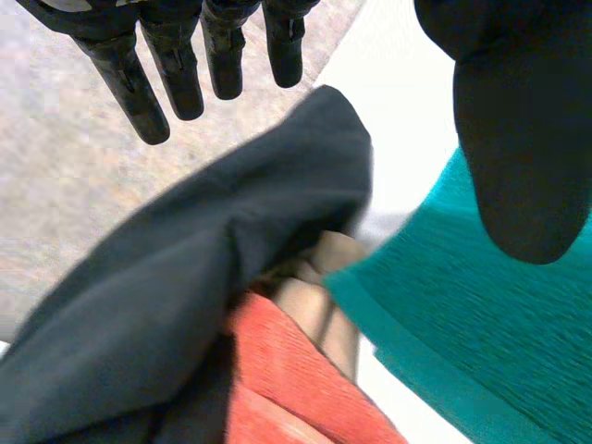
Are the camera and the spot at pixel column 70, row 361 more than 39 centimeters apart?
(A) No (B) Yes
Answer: (A)
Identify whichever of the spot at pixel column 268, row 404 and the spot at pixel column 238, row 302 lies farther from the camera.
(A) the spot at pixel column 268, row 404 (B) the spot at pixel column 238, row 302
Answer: (B)
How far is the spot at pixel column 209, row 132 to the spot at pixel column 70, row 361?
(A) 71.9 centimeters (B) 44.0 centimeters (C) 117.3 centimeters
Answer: (B)
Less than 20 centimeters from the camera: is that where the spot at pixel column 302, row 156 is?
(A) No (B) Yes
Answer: (A)
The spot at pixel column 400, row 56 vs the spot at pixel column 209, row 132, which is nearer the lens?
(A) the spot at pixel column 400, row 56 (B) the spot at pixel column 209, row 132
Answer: (A)
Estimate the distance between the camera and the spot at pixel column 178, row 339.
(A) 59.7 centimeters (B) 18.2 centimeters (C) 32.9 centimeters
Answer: (B)
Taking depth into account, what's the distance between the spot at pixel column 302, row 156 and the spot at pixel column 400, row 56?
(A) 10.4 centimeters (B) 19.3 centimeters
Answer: (B)
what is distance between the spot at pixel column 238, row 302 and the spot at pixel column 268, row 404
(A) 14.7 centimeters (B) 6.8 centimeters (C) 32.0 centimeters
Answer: (B)
